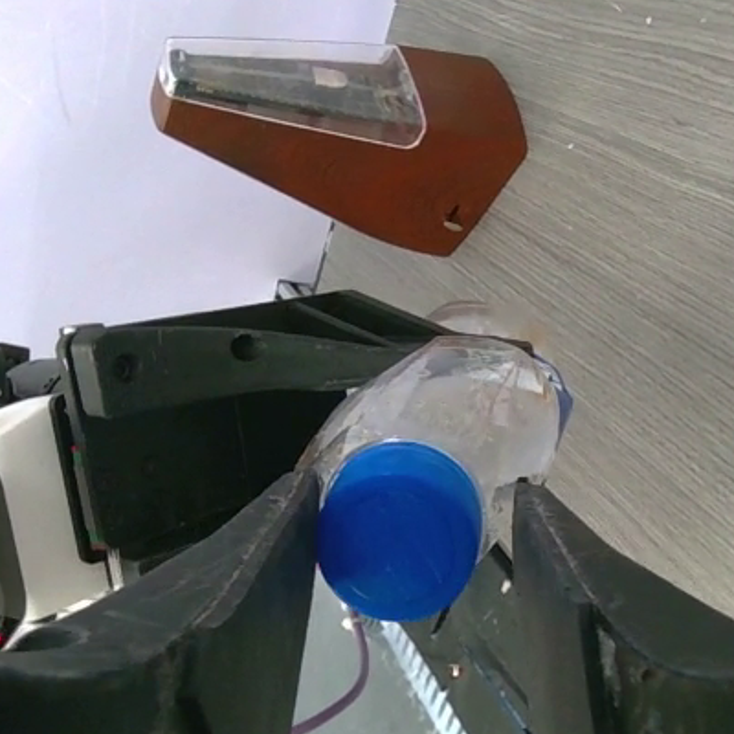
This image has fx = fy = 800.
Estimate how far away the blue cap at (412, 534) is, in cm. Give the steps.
Real span ≈ 2.8 cm
Edge pixels: (321, 512), (478, 551)
Apparent span = √((478 - 321)² + (551 - 512)²) = 162 px
Distance from the camera = focal length × real span / apparent span = 800 × 2.8 / 162 = 13.8 cm
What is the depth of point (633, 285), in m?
0.390
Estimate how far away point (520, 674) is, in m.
0.447
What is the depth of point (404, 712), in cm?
54.5
